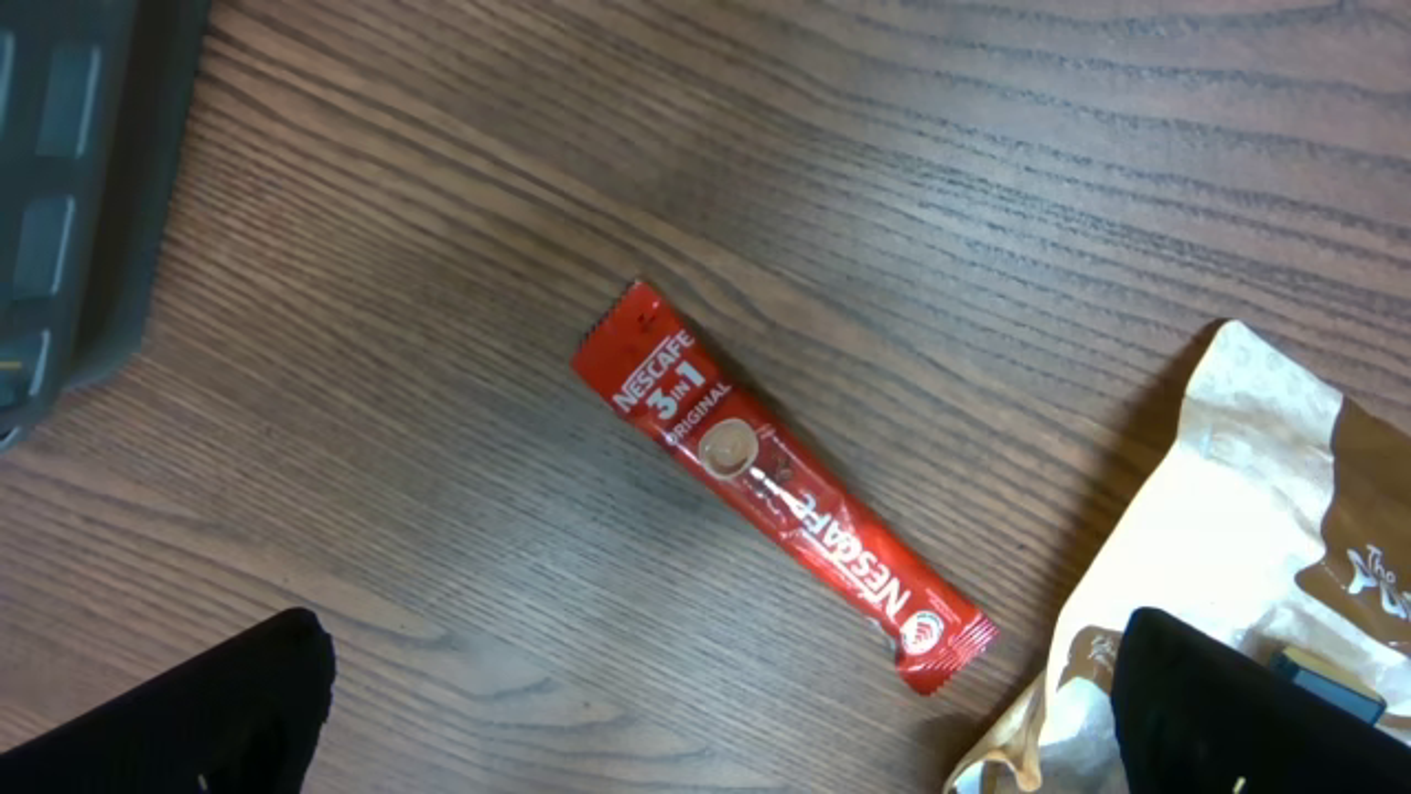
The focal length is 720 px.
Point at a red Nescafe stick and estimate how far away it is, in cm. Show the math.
Location: (785, 512)
Endpoints: (602, 318), (960, 671)
Size in pixels = √((960 - 602)² + (671 - 318)²) = 503 px
Physical size ≈ 15.7 cm
Depth = focal length · physical size / size in pixels = 720 · 15.7 / 503 = 22.5 cm
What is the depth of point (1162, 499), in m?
0.189
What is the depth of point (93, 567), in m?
0.259
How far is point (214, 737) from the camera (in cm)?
7.0
